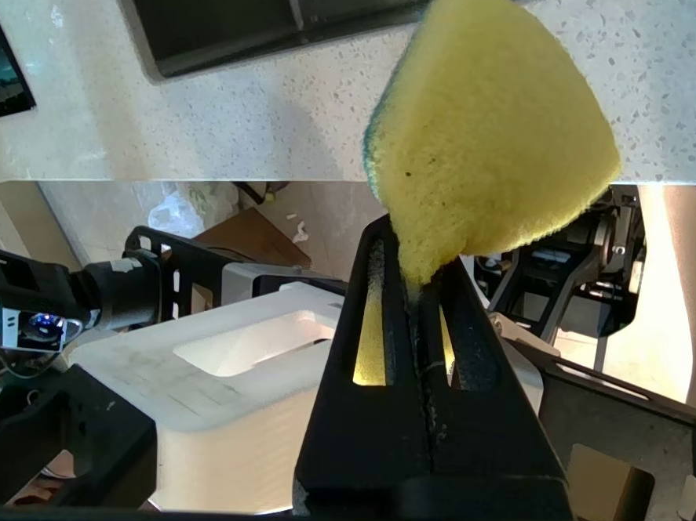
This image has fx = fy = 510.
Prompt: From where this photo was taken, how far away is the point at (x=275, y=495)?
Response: 30.7 cm

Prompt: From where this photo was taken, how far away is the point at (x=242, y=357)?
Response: 41.2 cm

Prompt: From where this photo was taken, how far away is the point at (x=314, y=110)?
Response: 37.5 cm

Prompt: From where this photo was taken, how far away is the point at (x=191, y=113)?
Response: 47.4 cm

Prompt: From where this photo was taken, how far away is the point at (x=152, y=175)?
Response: 57.1 cm

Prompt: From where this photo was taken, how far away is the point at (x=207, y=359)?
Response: 38.2 cm

